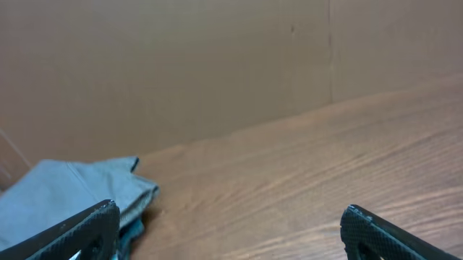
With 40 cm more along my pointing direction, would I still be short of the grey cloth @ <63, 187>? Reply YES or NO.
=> NO.
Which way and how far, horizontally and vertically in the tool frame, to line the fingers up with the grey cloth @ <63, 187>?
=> 24.9 cm to the left, 15.4 cm down.
